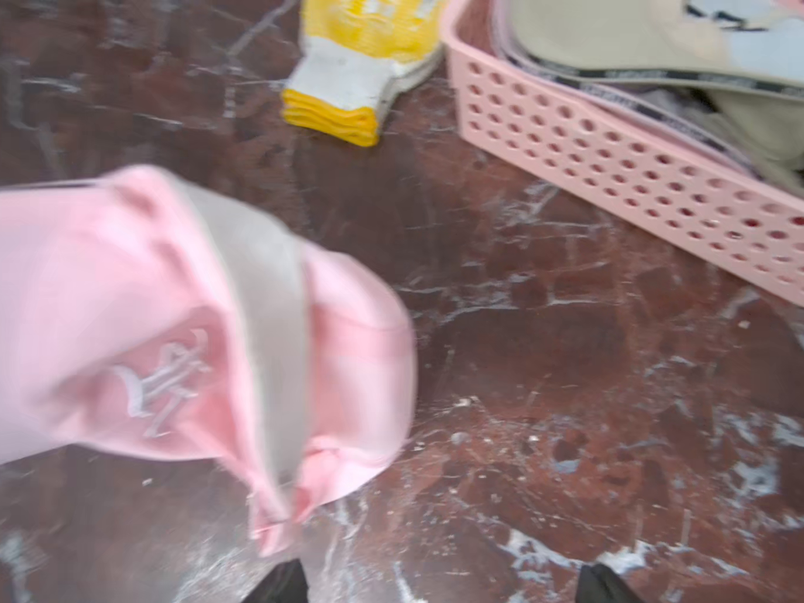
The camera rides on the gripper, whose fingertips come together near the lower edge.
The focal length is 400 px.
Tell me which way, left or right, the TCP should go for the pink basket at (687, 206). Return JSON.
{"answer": "right"}
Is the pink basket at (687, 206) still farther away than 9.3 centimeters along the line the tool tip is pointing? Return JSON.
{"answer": true}
